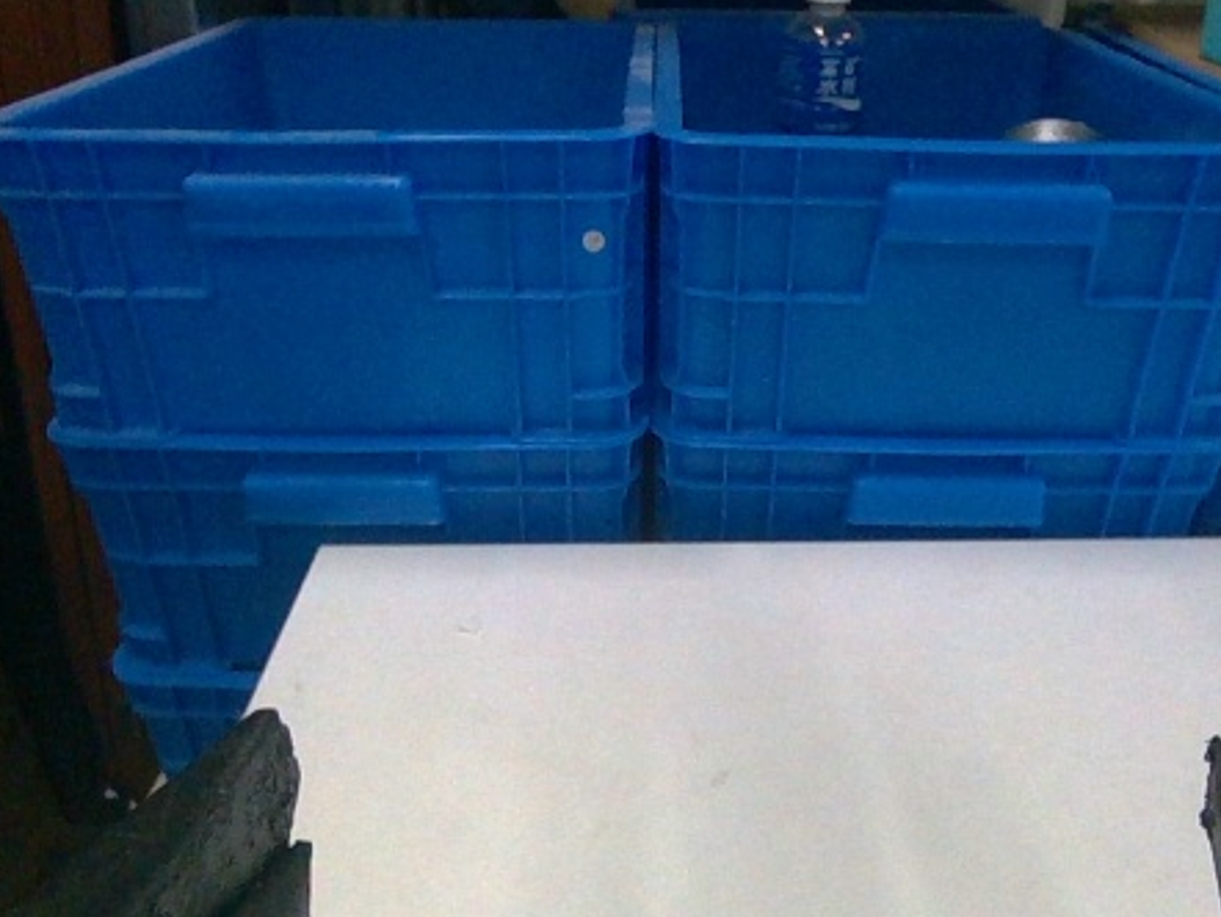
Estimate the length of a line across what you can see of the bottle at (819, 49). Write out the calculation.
True size ≈ 5.5 cm
Endpoints: (783, 49), (860, 49)
Size in pixels = 860 - 783 = 77 px
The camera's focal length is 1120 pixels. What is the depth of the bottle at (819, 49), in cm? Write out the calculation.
Distance = focal length × true size / size in pixels = 1120 × 5.5 / 77 = 80.0 cm
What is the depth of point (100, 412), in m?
0.566
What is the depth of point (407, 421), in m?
0.570
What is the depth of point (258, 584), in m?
0.621
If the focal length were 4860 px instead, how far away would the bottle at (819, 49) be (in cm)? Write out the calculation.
Distance = focal length × true size / size in pixels = 4860 × 5.5 / 77 = 347.1 cm
